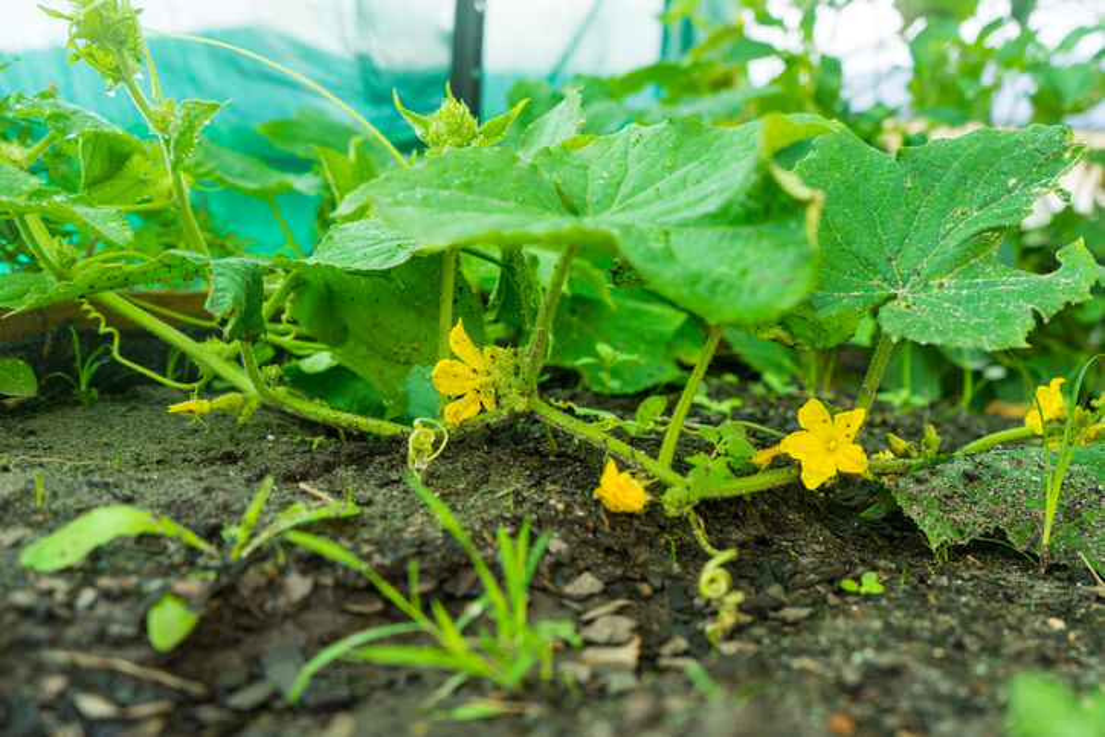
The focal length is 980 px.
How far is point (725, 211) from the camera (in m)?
0.327
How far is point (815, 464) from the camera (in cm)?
37.5
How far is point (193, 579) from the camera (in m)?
0.298
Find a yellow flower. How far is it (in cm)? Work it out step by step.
Pixel: (467, 376)
Edges: (463, 321), (464, 420)
Size in the image = sqrt((464 - 463)**2 + (420 - 321)**2) = 99 px
Physical size ~ 3.9 cm
Depth = focal length * physical size / size in the image = 980 * 3.9 / 99 = 38.6 cm
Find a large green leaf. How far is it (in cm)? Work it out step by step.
Pixel: (629, 209)
Edges: (354, 191), (803, 228)
Size in the image = sqrt((803 - 354)**2 + (228 - 191)**2) = 451 px
Physical size ~ 15.1 cm
Depth = focal length * physical size / size in the image = 980 * 15.1 / 451 = 32.8 cm
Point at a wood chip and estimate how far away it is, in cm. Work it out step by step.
Pixel: (122, 669)
Edges: (43, 652), (206, 688)
Size in the image = sqrt((206 - 43)**2 + (688 - 652)**2) = 167 px
Physical size ~ 4.6 cm
Depth = focal length * physical size / size in the image = 980 * 4.6 / 167 = 27.0 cm
